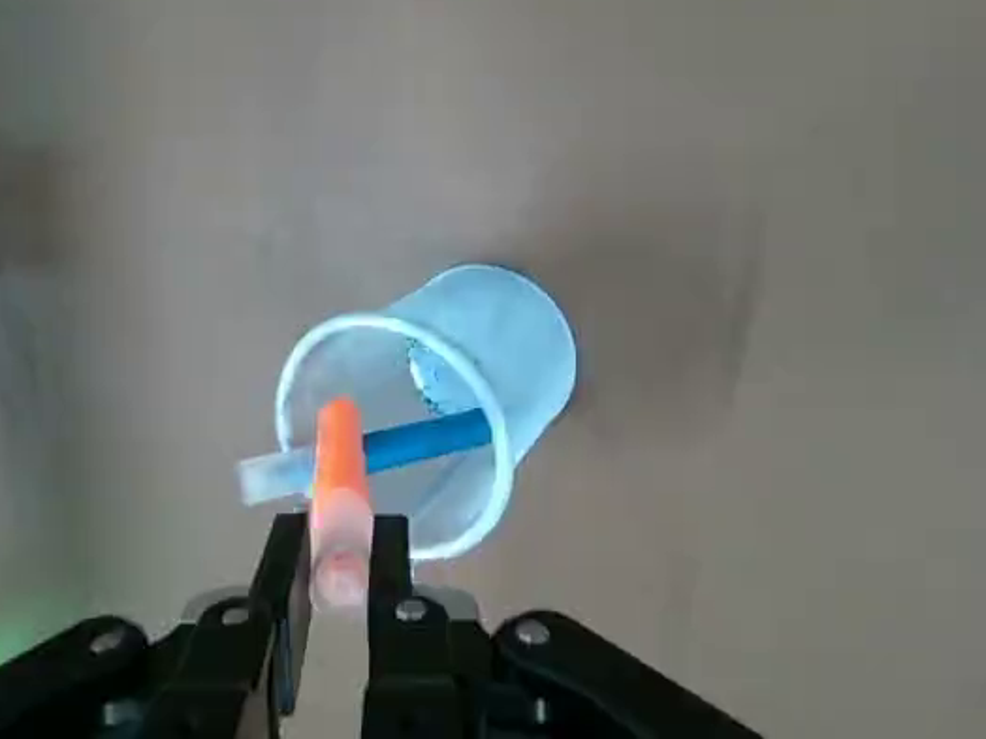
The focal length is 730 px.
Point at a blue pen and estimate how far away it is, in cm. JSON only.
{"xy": [407, 446], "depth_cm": 22.1}
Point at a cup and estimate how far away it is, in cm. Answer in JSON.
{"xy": [512, 348], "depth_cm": 26.0}
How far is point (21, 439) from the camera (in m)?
0.518
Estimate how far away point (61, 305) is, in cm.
46.1
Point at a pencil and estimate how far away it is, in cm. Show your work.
Position in the image: (337, 480)
Edges: (313, 503), (369, 503)
Apparent size = 369 - 313 = 56 px
Real size ≈ 1.3 cm
Depth = focal length · real size / apparent size = 730 · 1.3 / 56 = 16.9 cm
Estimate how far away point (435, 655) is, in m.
0.097
